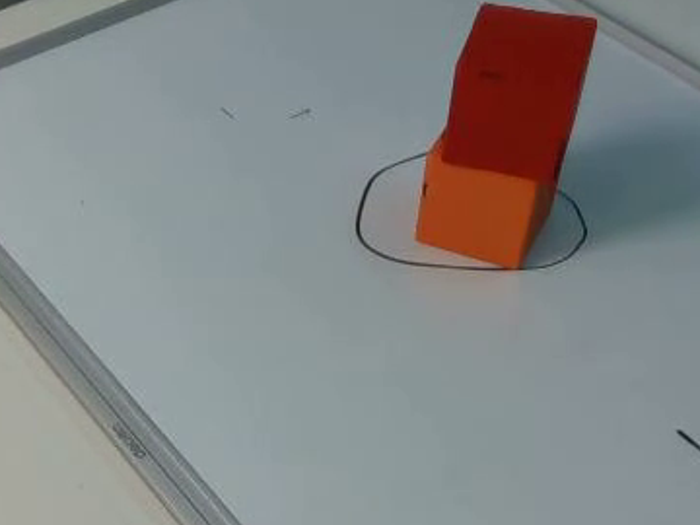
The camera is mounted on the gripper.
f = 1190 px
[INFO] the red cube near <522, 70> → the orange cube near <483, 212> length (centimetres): 6.9
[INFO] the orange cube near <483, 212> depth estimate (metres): 0.534
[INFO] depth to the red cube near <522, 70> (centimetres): 48.5
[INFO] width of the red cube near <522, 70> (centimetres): 5.0
